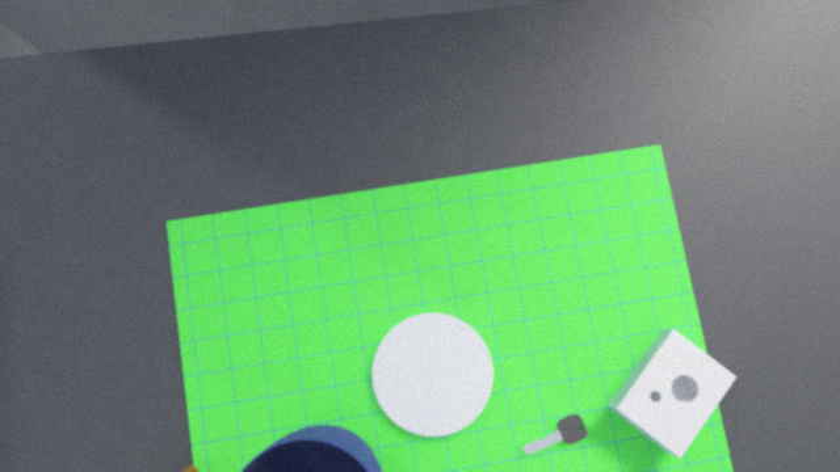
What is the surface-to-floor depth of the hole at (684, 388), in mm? 15
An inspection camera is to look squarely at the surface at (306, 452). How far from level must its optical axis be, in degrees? 90
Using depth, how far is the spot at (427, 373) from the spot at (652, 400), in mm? 177
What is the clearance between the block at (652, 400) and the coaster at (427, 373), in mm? 94
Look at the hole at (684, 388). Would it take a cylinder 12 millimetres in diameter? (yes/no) yes
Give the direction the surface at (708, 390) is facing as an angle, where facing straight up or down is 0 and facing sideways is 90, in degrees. 0
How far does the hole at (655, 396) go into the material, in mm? 9
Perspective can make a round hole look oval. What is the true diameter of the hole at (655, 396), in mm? 9
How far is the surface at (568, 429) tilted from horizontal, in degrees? 0
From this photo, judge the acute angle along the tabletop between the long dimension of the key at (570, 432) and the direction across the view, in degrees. 23
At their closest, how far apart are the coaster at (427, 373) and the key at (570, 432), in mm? 43
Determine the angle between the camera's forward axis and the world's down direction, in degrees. 9
